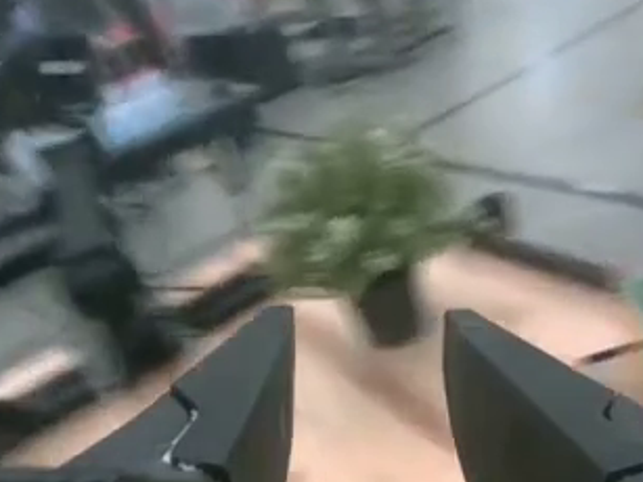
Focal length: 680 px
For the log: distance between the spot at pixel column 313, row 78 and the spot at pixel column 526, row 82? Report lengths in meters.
1.760 m
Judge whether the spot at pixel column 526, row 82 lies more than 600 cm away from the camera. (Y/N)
N
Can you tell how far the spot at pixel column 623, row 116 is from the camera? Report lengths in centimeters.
300.5 cm
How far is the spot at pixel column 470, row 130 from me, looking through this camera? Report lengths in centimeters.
344.4 cm
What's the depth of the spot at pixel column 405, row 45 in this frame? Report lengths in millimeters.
5048 mm
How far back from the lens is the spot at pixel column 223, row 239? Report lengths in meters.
3.120 m
